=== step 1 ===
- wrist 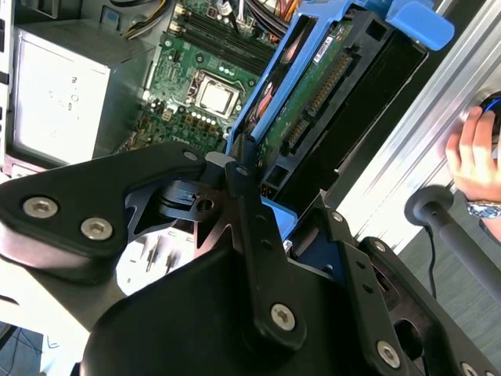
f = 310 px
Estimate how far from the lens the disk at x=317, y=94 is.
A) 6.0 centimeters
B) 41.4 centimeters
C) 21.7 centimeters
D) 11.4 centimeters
D
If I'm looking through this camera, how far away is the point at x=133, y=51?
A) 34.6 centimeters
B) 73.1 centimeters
A
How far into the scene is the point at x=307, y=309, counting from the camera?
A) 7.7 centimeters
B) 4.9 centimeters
A
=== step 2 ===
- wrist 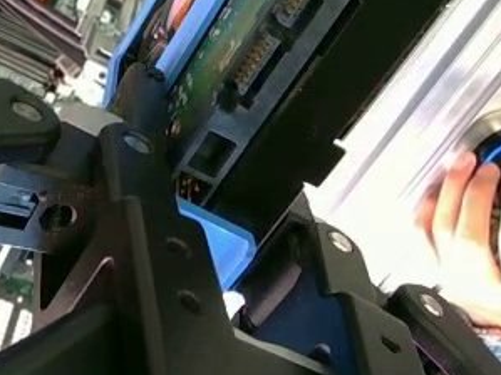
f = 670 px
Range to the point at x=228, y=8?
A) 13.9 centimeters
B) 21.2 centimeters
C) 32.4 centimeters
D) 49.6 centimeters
A
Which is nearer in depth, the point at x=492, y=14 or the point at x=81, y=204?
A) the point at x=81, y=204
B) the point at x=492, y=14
A
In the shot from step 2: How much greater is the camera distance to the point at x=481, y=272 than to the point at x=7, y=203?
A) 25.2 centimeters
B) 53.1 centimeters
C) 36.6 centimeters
C
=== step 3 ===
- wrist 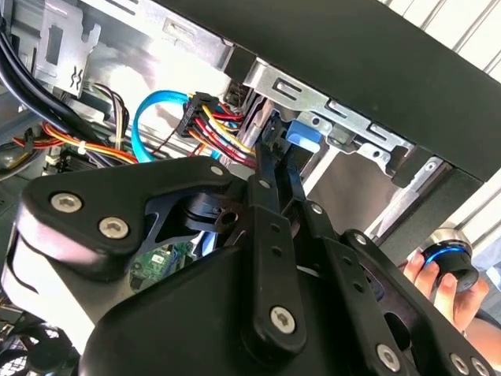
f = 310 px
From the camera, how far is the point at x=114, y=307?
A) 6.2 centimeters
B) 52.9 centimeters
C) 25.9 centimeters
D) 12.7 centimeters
A
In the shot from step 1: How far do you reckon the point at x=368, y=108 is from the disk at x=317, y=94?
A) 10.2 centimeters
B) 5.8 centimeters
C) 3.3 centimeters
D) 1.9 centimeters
D
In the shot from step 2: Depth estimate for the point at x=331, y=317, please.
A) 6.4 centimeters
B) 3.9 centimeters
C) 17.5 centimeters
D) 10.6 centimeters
D
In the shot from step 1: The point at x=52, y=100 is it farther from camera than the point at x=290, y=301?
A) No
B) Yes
B
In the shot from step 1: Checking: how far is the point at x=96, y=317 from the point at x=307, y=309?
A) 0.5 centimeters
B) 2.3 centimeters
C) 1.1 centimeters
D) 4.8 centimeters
D
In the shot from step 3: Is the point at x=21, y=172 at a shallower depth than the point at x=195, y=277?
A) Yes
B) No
B
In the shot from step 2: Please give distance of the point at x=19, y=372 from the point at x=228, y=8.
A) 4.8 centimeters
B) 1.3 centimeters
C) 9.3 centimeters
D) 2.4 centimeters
C
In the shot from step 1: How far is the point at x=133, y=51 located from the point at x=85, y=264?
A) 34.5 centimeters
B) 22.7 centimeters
A
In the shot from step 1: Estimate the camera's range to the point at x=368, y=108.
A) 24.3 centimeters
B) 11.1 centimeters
B
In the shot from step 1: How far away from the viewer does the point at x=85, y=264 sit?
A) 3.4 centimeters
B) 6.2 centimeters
B
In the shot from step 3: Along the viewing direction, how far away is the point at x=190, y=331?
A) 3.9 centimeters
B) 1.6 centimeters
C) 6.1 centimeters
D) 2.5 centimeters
C
